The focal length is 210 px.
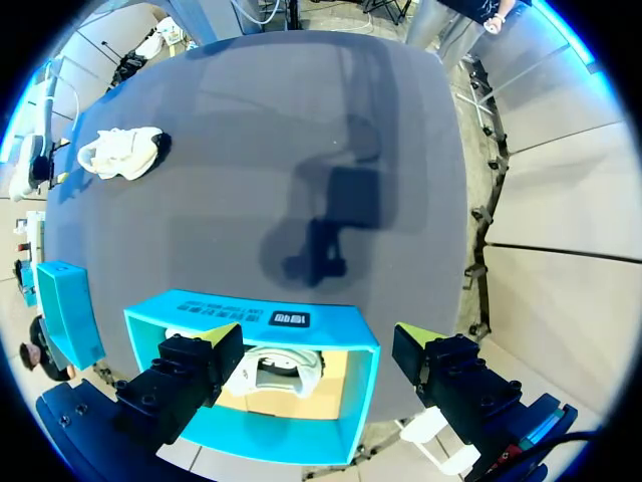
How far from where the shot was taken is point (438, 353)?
6.7cm

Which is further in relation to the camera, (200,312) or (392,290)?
(392,290)

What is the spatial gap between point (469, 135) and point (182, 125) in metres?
1.700

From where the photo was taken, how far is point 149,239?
13.49 inches

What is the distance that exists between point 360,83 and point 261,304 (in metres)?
0.471

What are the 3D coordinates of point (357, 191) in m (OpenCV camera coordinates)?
(0.065, -0.094, 0.352)

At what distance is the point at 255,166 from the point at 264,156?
24 mm

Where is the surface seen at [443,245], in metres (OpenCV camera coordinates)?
(0.242, -0.001, 0.363)

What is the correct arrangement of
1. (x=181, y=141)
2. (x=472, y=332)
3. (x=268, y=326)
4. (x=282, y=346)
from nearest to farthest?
(x=282, y=346), (x=268, y=326), (x=181, y=141), (x=472, y=332)

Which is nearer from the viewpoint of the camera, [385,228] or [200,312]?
[200,312]

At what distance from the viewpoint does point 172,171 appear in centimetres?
33.7

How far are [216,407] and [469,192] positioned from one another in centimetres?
165.2

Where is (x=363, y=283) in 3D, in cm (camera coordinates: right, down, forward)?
(7.7, 6.6, 36.0)

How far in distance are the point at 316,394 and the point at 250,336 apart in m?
0.257

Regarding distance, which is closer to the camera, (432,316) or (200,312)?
(200,312)

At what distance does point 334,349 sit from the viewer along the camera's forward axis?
0.219 meters

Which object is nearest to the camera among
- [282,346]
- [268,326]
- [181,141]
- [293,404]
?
[282,346]

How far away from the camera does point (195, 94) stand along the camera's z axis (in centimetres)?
32.7

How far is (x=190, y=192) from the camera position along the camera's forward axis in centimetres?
34.1

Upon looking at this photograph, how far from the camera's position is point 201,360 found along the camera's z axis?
0.059m

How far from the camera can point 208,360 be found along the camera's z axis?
62mm

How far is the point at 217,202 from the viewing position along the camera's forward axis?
345mm

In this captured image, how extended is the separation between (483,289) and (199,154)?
5.619 feet
